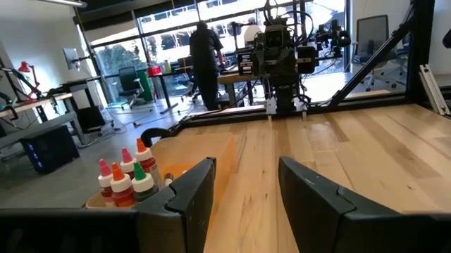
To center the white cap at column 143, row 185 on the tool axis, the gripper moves 12 cm to the left and 12 cm down.
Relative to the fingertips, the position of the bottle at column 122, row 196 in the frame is lower.
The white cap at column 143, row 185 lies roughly 24 cm from the fingertips.
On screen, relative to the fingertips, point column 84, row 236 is lower.
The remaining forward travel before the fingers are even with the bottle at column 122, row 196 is 16 cm.
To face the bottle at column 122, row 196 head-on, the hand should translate 15 cm to the left and 14 cm down.
